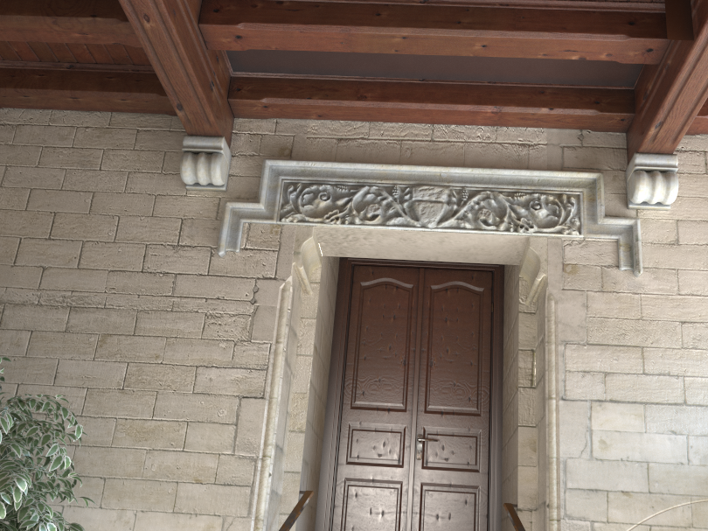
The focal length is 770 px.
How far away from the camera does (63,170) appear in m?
4.21

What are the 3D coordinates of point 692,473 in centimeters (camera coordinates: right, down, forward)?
(152, 93, 339)

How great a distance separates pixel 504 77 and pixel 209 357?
2.04 m

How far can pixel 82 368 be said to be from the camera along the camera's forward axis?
3.78 m

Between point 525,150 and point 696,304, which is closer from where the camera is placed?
point 696,304

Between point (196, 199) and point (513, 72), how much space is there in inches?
69.1

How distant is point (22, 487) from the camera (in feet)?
9.08

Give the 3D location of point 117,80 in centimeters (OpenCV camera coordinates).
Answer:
(-125, -98, 418)

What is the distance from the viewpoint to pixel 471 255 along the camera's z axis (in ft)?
13.6

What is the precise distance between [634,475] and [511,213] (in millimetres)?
1380

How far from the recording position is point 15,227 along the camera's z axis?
13.5ft

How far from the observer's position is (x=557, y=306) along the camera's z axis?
3.73 meters

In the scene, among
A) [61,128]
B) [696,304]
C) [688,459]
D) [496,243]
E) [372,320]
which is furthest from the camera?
[372,320]

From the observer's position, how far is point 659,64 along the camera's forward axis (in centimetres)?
350

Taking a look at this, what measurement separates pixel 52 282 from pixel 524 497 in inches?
102

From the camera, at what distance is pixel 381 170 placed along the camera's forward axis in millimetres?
4041

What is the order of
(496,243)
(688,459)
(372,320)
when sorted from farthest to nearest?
(372,320)
(496,243)
(688,459)

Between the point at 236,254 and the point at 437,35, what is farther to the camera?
the point at 236,254

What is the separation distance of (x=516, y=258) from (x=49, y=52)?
2686mm

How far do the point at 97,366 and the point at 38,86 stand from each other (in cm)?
156

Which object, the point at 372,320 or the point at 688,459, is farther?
the point at 372,320

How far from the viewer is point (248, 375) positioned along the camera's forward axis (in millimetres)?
3710

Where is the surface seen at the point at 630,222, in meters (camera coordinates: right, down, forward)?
(1.38, -0.21, 3.81)
